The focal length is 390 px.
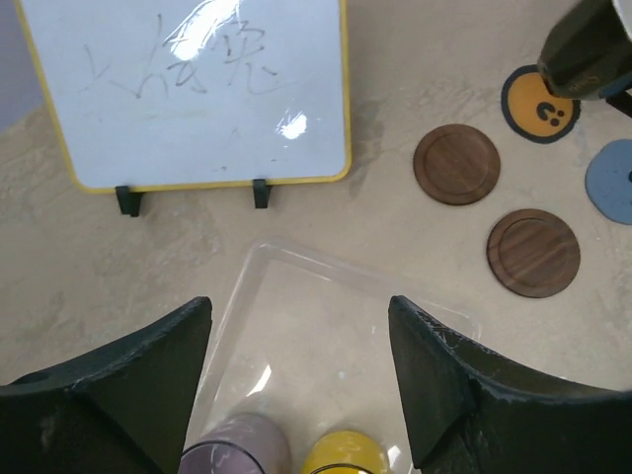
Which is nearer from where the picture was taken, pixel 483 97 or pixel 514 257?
pixel 514 257

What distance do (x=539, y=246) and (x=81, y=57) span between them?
0.482m

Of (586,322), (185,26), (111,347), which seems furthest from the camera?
(586,322)

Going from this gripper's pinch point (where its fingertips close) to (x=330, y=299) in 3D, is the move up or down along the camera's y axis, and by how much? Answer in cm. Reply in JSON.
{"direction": "down", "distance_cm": 3.6}

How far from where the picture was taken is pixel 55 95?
375 mm

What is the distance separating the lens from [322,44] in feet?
1.135

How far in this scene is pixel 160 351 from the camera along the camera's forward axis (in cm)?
9.8

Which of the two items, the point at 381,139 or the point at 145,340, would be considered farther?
the point at 381,139

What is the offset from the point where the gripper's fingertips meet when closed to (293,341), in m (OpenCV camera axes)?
(-0.020, 0.078, 0.245)

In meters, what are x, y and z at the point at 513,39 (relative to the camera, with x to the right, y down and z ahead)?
(0.218, -0.226, 0.429)

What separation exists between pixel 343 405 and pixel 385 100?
329 mm

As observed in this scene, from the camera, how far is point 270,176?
1.299 feet

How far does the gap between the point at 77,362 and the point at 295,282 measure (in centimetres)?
32.2

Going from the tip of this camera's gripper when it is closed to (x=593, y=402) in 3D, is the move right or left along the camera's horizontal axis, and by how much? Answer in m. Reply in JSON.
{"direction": "right", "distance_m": 0.040}

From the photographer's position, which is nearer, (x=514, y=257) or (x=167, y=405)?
(x=167, y=405)

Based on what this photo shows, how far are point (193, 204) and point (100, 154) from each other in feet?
0.345

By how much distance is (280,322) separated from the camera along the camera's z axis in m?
0.398

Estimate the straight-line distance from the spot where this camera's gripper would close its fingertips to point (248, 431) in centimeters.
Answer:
23.9

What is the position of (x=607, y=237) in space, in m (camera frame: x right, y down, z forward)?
(0.289, -0.003, 0.383)

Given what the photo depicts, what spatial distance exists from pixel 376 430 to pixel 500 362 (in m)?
0.329

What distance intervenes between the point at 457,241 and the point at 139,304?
1.134 feet

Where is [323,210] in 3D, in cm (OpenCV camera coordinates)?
(0.3, -3.2, 41.5)

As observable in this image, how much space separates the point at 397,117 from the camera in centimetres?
42.6

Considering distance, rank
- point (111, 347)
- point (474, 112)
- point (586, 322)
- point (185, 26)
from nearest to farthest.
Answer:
1. point (111, 347)
2. point (185, 26)
3. point (586, 322)
4. point (474, 112)

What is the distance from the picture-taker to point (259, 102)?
36.9cm

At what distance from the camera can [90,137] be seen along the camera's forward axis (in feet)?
1.279

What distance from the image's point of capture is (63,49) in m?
0.358
